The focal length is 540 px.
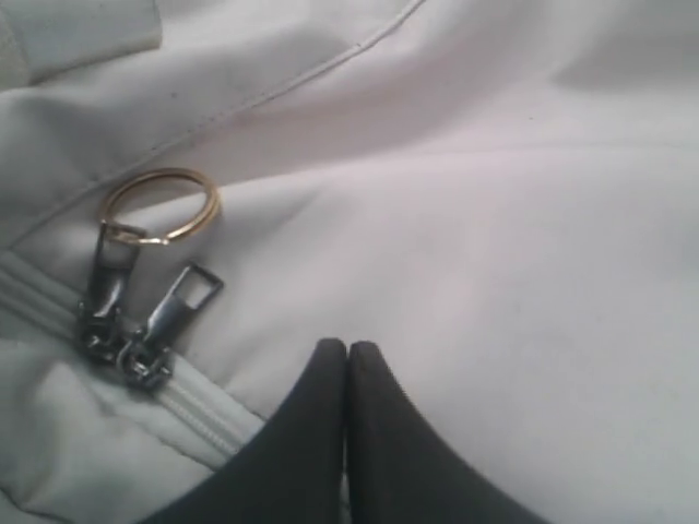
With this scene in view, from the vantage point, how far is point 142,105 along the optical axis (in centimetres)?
15.3

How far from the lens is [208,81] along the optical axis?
0.163 m

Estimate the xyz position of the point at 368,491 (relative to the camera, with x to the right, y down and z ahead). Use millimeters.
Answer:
(2, 31, 66)

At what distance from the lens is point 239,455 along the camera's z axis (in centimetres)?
7.3

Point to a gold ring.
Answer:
(162, 203)

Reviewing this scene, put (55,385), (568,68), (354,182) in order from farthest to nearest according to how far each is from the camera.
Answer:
(568,68)
(354,182)
(55,385)

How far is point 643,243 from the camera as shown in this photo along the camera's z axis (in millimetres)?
197

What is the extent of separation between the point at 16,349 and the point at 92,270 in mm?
26

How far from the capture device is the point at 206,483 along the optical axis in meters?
0.066

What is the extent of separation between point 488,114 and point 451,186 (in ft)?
0.170

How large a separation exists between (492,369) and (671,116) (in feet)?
0.478

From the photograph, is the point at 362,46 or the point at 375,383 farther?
the point at 362,46

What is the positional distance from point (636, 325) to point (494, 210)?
0.197 feet

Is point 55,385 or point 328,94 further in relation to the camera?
point 328,94

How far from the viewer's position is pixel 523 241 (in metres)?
0.188

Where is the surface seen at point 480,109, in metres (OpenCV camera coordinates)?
(0.055, -0.055, 0.226)

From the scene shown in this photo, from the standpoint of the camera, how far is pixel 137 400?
0.476ft

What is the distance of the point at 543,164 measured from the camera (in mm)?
206
